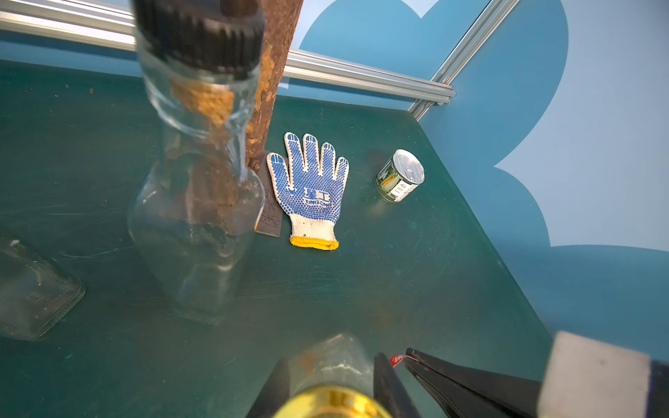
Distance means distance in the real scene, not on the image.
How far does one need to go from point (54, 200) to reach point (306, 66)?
36.9 centimetres

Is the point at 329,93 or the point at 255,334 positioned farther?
the point at 329,93

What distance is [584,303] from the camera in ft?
1.556

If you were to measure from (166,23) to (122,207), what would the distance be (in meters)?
0.294

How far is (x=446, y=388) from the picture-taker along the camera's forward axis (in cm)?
14.8

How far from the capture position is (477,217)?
60.5 centimetres

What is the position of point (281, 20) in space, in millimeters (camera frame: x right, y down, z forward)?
(-32, -128, 155)

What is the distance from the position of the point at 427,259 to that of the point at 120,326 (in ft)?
1.434

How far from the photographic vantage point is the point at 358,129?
51.1 centimetres

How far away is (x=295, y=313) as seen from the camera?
294 millimetres

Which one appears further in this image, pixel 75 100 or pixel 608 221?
pixel 608 221

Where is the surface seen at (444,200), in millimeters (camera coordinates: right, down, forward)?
(267, -57, 544)

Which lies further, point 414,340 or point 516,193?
point 516,193

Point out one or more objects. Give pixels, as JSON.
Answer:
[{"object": "black-capped glass bottle", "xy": [195, 180]}, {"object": "gold cap", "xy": [332, 401]}]

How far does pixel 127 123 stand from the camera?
30.2cm

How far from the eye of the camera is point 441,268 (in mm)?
443

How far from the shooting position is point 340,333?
30.7 cm

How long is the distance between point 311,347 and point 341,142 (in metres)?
0.349
